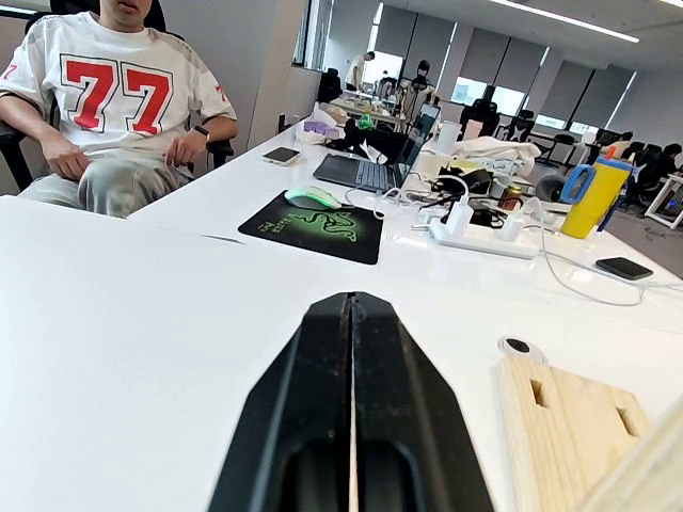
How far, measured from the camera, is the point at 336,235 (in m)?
0.60

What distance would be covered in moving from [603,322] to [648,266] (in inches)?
18.11

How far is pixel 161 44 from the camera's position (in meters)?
1.04

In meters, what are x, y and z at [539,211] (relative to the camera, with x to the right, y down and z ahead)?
(0.612, -0.219, 1.040)

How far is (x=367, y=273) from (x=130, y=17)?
109.6cm

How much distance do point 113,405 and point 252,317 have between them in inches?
5.80

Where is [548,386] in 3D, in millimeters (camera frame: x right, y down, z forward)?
(200, 107, 325)

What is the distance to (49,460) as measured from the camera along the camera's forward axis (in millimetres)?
204

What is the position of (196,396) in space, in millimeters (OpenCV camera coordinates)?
(-125, 96, 267)

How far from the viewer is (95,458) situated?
0.21 metres

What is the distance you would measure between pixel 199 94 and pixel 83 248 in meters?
1.02

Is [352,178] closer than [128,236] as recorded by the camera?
No

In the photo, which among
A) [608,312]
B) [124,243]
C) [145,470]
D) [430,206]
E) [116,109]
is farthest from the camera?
[116,109]

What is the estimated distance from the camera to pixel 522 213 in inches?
39.55

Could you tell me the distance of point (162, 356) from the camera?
29.3cm

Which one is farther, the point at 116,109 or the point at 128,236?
the point at 116,109

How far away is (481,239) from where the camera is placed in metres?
0.68

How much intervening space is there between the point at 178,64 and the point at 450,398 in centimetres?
140.7

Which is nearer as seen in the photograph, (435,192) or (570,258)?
(570,258)

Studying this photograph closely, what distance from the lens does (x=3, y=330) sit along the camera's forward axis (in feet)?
0.92

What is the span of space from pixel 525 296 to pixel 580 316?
8.4 cm

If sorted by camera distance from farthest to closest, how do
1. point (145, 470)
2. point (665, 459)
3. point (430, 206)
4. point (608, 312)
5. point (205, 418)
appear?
point (430, 206)
point (608, 312)
point (205, 418)
point (145, 470)
point (665, 459)

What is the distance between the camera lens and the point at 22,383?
0.24 meters
